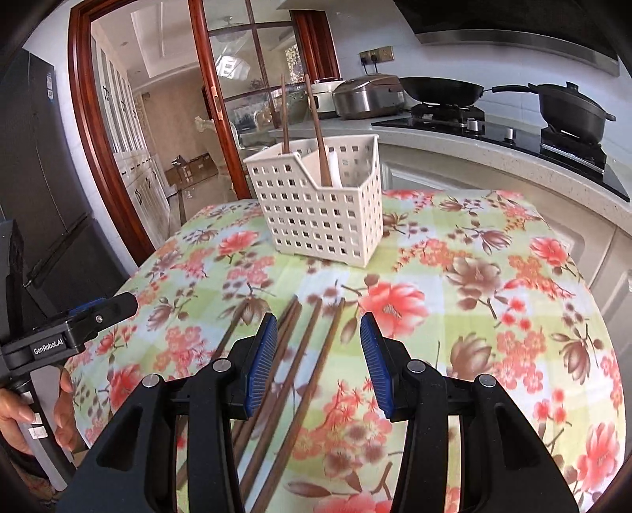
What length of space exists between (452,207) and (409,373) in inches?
15.64

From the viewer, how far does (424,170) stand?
22.83 inches

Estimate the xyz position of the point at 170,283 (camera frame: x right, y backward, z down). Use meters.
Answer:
(-0.252, -0.361, 0.039)

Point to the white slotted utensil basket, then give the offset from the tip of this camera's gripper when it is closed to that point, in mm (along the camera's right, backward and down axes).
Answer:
(320, 213), offset (2, -148, -91)

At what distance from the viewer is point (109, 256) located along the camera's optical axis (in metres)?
1.03

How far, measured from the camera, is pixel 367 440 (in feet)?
0.48

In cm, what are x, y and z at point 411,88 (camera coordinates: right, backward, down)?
(31.5, -62.3, -58.0)

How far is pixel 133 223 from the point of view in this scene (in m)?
1.12

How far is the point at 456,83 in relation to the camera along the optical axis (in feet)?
1.58

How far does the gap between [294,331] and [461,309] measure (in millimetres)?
177

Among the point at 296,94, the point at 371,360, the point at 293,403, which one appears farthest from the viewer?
the point at 296,94

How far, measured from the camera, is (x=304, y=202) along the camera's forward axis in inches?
10.89

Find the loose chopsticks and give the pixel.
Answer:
(298,356)

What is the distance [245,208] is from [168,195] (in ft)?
14.52

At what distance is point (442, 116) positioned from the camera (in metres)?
0.62

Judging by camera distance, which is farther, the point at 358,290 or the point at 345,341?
the point at 358,290

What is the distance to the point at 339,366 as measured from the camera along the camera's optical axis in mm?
204

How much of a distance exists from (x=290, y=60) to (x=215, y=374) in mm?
1810

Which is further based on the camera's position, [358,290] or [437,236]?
[437,236]
